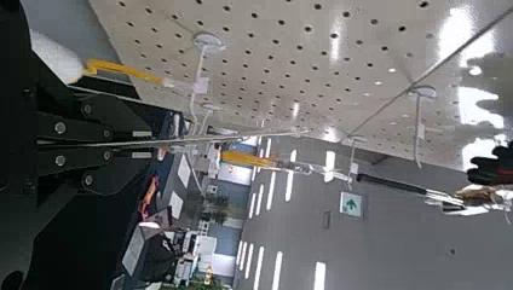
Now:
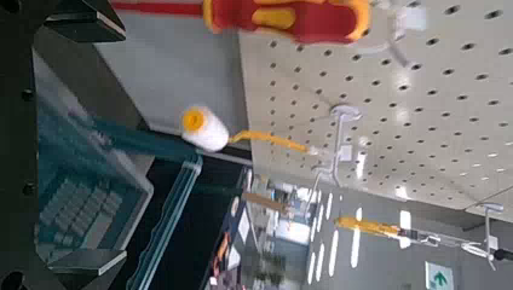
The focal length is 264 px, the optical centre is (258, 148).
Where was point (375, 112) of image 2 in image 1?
[238, 43]
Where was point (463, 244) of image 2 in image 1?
[331, 171]
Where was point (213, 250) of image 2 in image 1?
[140, 194]
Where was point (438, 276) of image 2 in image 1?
[350, 202]
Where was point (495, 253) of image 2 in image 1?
[357, 176]
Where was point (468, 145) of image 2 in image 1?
[327, 80]
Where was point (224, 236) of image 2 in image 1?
[151, 180]
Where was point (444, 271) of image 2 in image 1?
[355, 198]
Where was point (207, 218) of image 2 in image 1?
hidden
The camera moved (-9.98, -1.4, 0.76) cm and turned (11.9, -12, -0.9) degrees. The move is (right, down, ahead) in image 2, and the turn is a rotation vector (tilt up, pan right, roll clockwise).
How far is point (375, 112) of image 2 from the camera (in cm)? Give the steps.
Same point in image 1: (238, 43)
Lens distortion: small
Corrected for the turn = (238, 43) rotated by (-11.9, 12, 0.9) degrees = (294, 102)
Shift in x = 294 - 375 = -81 px
Pixels from centre = 294 - 258 = 36 px
Depth = (focal length · move right - pixels from centre · move ahead) / shift = (264 · (-9.98) - 36 · 0.76) / (-81) = (-2634.72 - 27.36) / (-81) = -2662.08 / (-81) = 32.9 cm
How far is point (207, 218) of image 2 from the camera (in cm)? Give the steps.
Same point in image 1: hidden, so can't triangulate
Estimated depth ≈ 156.8 cm
